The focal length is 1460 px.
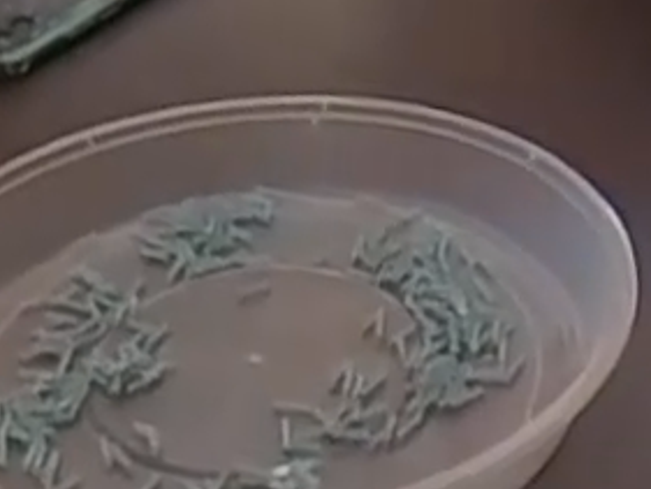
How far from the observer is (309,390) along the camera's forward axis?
0.461m

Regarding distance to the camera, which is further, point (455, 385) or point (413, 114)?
point (413, 114)

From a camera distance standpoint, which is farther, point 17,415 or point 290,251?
point 290,251

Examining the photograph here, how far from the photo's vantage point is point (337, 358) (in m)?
0.474

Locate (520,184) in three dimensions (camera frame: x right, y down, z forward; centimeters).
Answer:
(6.8, -2.1, 51.2)

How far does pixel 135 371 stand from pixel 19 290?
68mm

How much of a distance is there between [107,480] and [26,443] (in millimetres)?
33

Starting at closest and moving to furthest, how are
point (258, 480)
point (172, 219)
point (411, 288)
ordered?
1. point (258, 480)
2. point (411, 288)
3. point (172, 219)

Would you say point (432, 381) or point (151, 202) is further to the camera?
point (151, 202)

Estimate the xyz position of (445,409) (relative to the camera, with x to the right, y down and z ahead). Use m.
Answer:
(0.037, 0.050, 0.446)

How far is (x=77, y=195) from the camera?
1.816 ft

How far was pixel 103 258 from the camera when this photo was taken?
20.96 inches

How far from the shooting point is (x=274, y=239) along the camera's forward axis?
536 mm

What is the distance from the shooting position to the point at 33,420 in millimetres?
459

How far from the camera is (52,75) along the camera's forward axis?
0.705m

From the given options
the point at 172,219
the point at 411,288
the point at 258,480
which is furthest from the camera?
the point at 172,219

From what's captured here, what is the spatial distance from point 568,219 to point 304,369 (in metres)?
0.102

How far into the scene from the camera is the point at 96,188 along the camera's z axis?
555 millimetres

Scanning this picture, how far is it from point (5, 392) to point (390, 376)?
123mm

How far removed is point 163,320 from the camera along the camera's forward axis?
499 millimetres

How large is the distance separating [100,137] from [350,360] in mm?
144

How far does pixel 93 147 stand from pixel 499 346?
179 mm

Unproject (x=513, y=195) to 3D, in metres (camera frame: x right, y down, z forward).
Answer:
(0.066, -0.017, 0.513)
